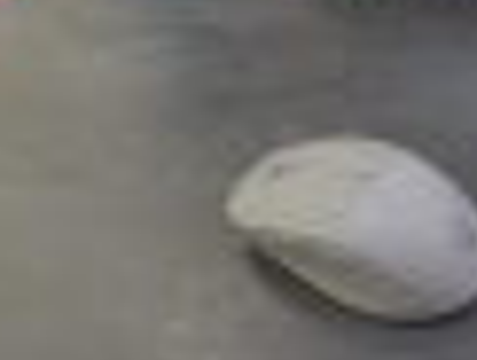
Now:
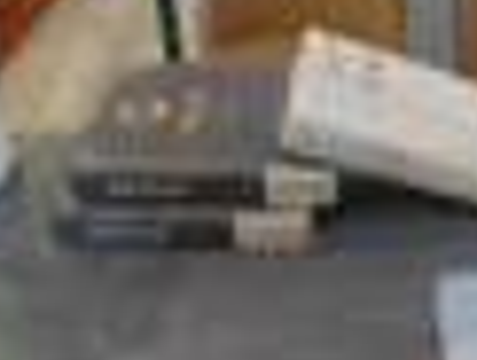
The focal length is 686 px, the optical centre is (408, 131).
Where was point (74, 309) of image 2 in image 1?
[352, 28]
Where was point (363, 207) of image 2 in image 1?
out of view
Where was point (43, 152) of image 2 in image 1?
out of view
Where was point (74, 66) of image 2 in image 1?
out of view
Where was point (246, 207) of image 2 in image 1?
out of view
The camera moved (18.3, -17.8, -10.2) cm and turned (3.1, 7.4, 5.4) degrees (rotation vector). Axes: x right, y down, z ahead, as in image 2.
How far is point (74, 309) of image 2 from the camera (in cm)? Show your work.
Same point in image 1: (352, 28)
Lens distortion: too large to triangulate
Estimated depth ≈ 49.8 cm
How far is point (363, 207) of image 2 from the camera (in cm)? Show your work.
Same point in image 1: out of view, so can't triangulate
Estimated depth ≈ 60.8 cm
